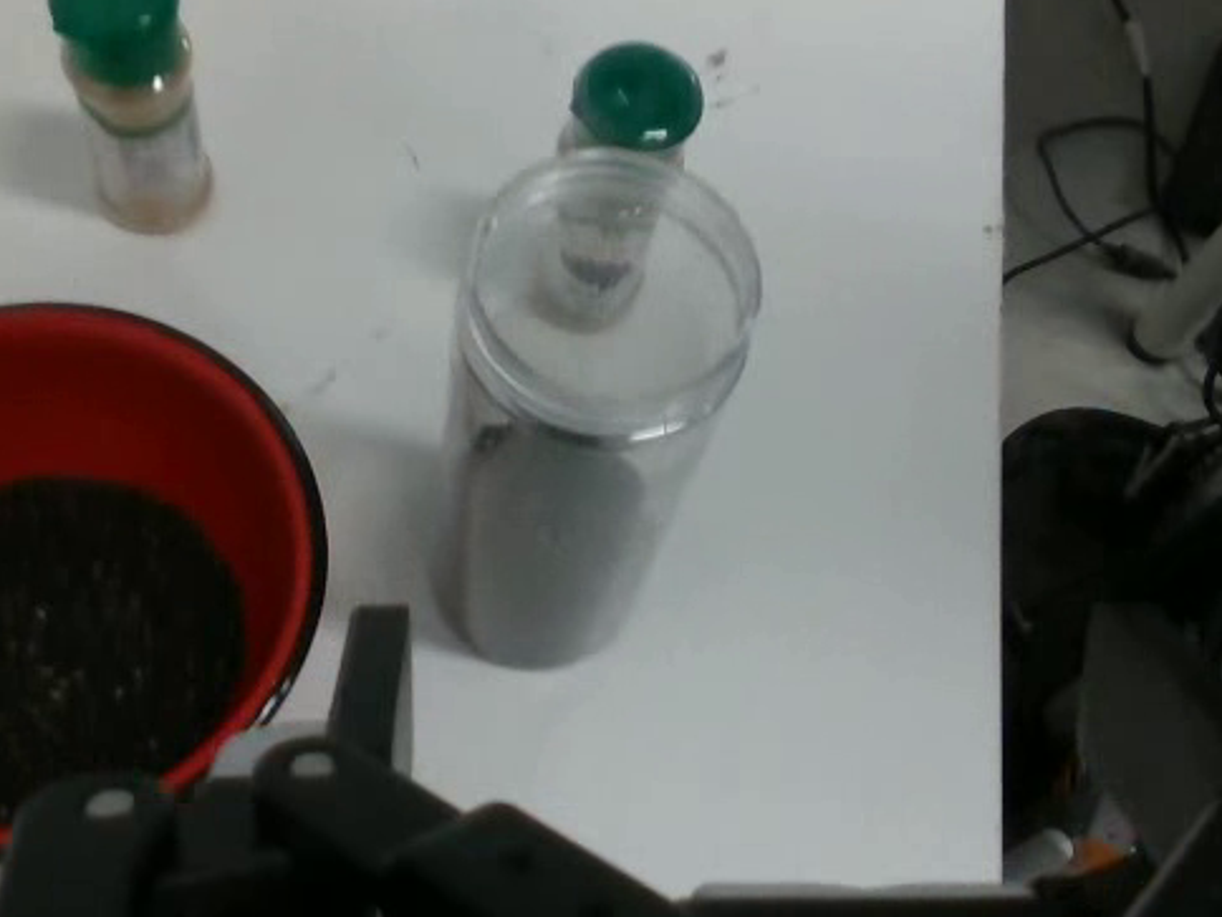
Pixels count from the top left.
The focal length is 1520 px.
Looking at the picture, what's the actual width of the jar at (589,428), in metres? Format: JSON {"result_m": 0.058}
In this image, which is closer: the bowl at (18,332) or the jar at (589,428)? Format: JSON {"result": "jar"}
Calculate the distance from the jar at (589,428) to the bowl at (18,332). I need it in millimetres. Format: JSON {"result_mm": 197}
